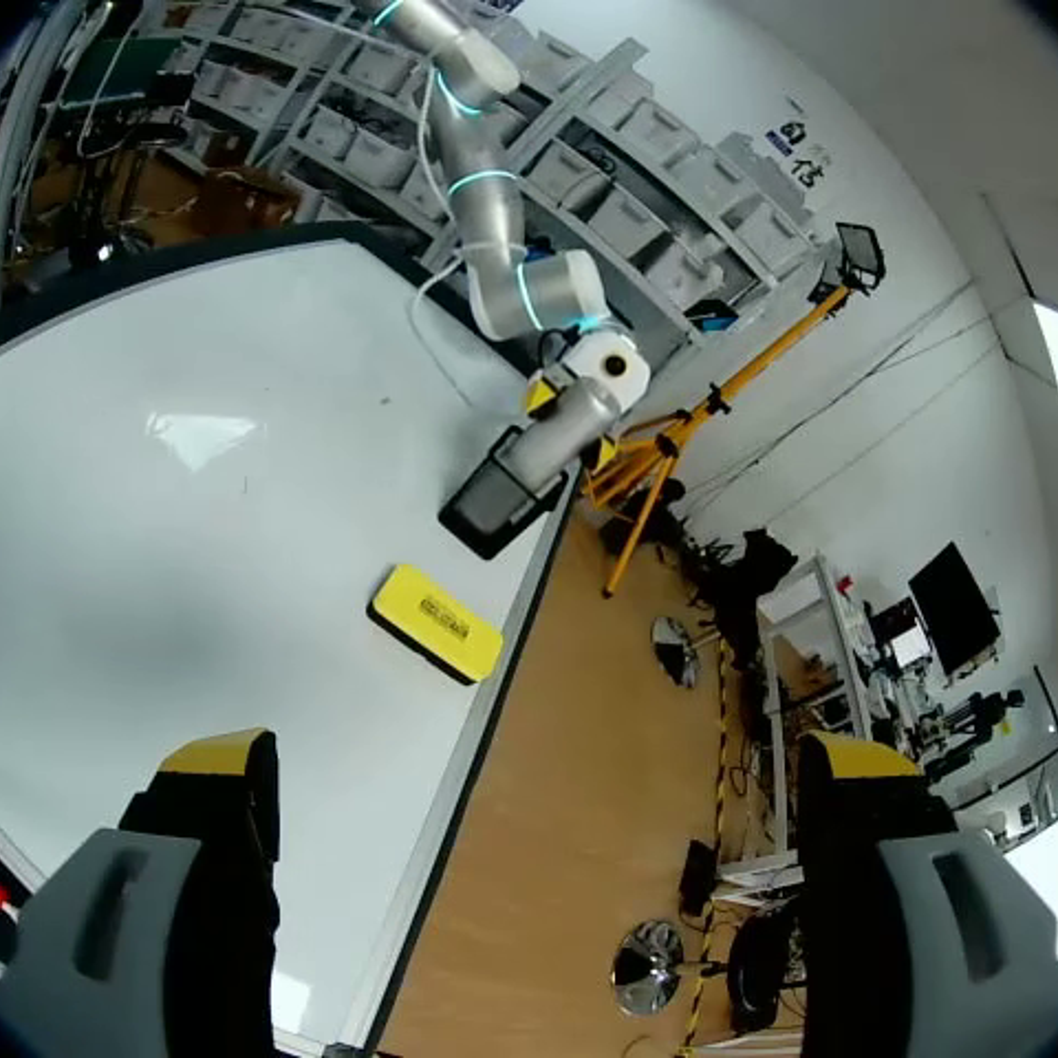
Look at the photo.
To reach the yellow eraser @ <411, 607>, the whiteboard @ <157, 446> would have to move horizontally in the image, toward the right.
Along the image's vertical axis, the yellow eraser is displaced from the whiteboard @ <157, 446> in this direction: down.
